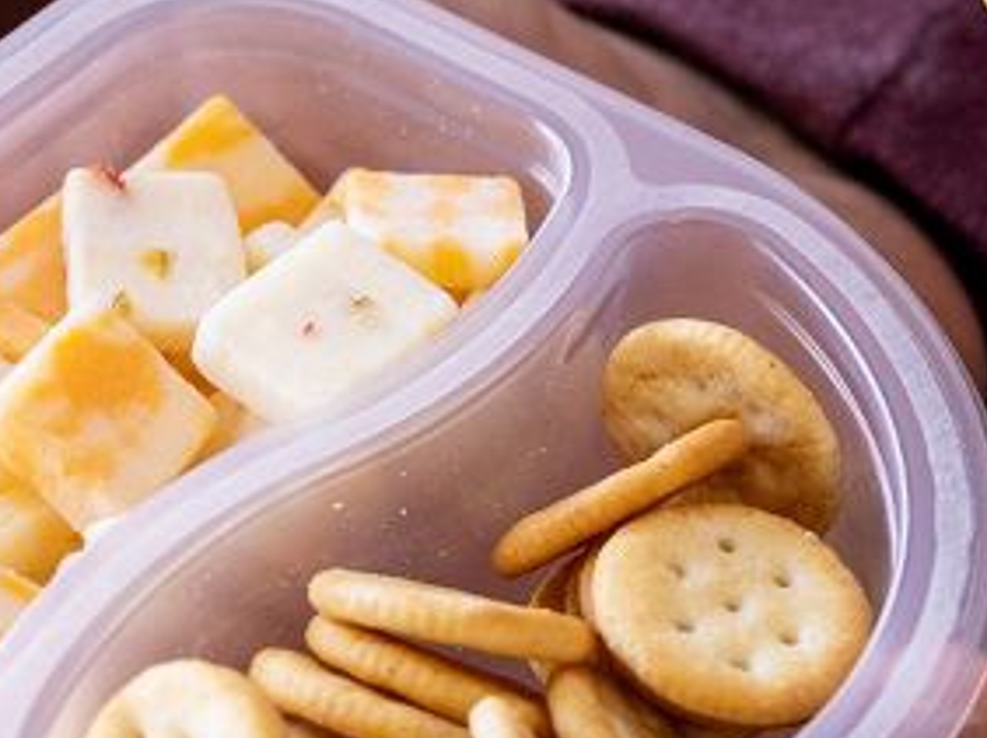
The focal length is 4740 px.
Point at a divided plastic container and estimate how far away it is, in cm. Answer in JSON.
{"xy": [320, 515], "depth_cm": 44.6}
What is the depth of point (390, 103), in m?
0.481
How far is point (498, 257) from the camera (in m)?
0.458
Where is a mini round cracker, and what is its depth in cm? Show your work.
Position in the image: (729, 613)
Opposite edges: (593, 575), (862, 648)
Apparent size = √((862 − 593)² + (648 − 575)²) = 279 px
True size ≈ 2.5 cm
Depth = focal length × true size / apparent size = 4740 × 2.5 / 279 = 42.5 cm
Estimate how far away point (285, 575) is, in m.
0.446
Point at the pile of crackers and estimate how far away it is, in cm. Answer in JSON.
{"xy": [505, 704], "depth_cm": 42.0}
